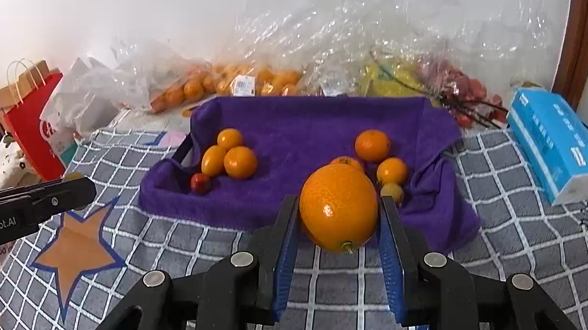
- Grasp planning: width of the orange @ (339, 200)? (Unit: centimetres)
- 3.0 cm.
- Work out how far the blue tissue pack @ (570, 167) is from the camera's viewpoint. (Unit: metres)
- 0.240 m.
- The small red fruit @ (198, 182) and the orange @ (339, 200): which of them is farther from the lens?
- The small red fruit.
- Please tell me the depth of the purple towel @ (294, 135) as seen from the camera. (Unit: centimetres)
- 40.7 cm.
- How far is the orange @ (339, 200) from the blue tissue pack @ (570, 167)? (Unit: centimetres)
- 28.1 cm.
